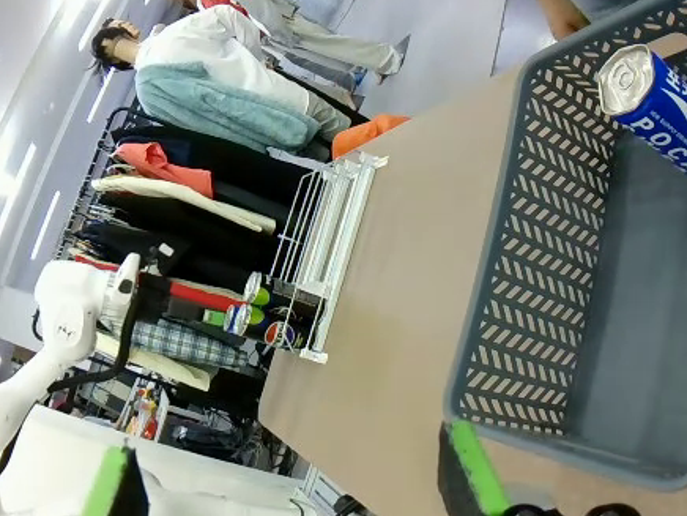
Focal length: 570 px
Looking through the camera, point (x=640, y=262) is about 44.8 centimeters away.
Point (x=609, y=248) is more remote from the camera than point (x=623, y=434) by 8.0 centimeters.
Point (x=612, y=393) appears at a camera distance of 42.8 centimeters.
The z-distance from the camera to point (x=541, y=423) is 44.8 centimeters.
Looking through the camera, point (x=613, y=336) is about 45.1 centimeters away.
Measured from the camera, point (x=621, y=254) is 46.9 centimeters away.
